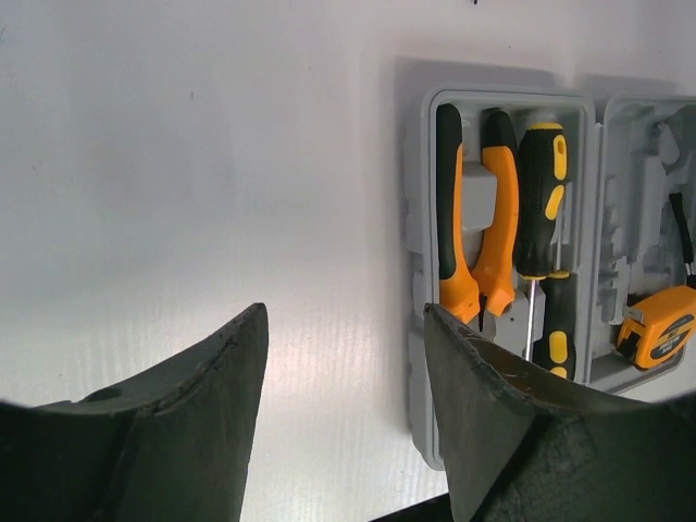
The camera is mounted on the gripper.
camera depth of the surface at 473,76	0.23 m
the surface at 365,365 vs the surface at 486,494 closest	the surface at 486,494
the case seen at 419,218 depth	0.21 m
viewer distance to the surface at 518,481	0.07 m
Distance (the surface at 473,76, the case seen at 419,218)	0.09 m
